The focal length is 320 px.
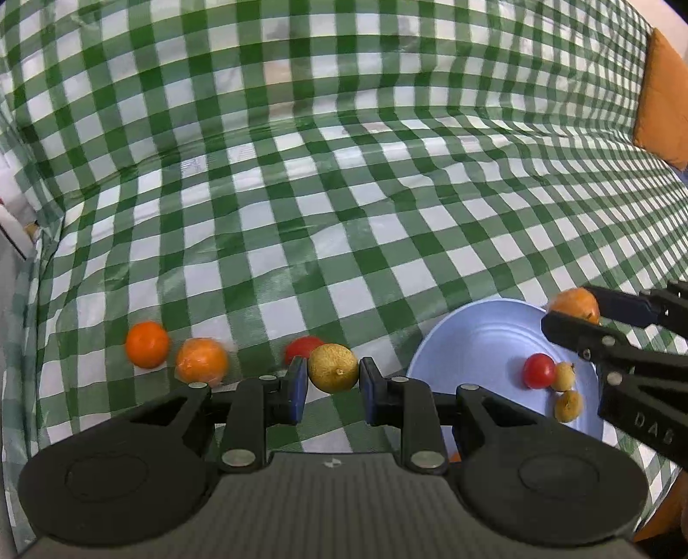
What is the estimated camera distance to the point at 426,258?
303mm

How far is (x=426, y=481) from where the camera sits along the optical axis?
0.052 metres

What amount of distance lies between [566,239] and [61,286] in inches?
23.87

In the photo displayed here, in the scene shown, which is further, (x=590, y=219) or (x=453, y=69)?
(x=453, y=69)

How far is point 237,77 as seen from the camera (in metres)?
0.320

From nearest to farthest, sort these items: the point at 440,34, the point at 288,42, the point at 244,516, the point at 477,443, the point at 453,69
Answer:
the point at 244,516 < the point at 477,443 < the point at 288,42 < the point at 440,34 < the point at 453,69

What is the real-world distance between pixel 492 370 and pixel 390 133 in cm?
32.2

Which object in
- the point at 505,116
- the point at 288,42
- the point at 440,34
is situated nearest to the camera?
the point at 288,42

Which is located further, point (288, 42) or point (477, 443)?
point (288, 42)

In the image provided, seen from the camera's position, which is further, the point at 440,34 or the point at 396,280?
the point at 440,34

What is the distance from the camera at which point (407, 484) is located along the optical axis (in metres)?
0.052

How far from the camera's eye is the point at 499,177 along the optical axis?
15.05 inches

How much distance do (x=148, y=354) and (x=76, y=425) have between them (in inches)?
4.08

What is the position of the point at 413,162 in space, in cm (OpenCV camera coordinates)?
(8.7, -14.6, 37.6)

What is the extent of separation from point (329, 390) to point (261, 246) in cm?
18.8

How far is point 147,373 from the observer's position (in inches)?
8.67

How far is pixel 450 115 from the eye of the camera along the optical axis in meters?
0.451

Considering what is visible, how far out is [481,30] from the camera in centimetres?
35.6

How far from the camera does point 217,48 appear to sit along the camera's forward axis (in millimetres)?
281

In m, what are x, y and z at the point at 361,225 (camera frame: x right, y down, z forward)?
(0.017, -0.054, 0.318)

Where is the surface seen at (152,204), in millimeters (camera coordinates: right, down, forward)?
(-220, -87, 317)

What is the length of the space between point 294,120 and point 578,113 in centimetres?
63.0

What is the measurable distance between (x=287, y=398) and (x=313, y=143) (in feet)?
1.149
